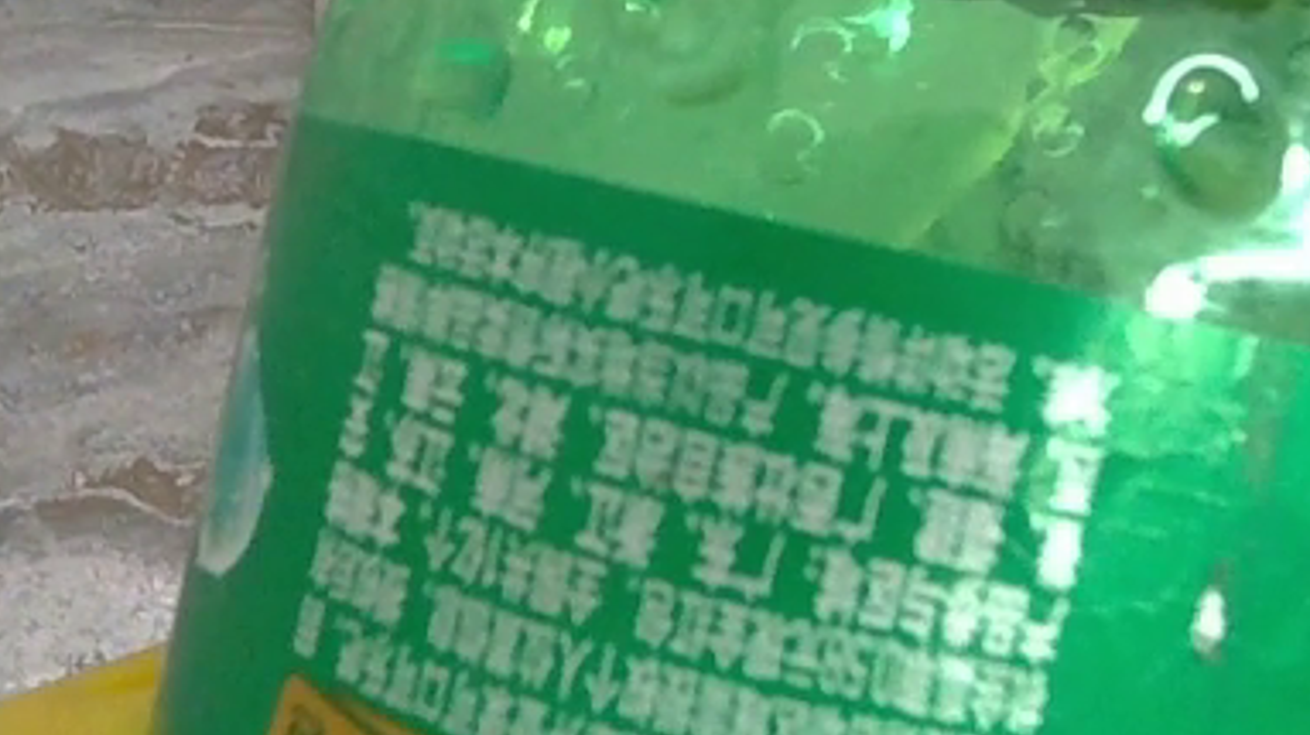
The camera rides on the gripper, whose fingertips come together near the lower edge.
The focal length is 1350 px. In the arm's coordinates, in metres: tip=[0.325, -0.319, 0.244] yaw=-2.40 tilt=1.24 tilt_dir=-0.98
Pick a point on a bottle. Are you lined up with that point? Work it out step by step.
Bottle: at (849, 535)
Going straight down, the gripper lands at: (736, 708)
Gap right in the picture ~ -0.016 m (measured in the arm's xy plane; from this camera angle, the point appears right of the landing spot)
Gap up in the picture ~ -0.015 m (measured in the arm's xy plane; from this camera angle, the point appears above the landing spot)
Picture right, in the arm's axes = (cos(yaw), sin(yaw)) = (cos(-2.40), sin(-2.40)) = (-0.737, -0.675)
Picture up, in the arm's axes = (-sin(yaw), cos(yaw)) = (0.675, -0.737)
Move = gap right * picture right + gap up * picture up = -0.016 * (-0.737, -0.675) + (-0.015) * (0.675, -0.737) = (0.002, 0.022) m
Goal = tip + move = (0.325, -0.319) + (0.002, 0.022) = (0.327, -0.297) m
Distance to move = sqrt(0.002**2 + 0.022**2) = 0.022 m
Lined up (within 0.02 m)? 0.022 >= 0.02, so no
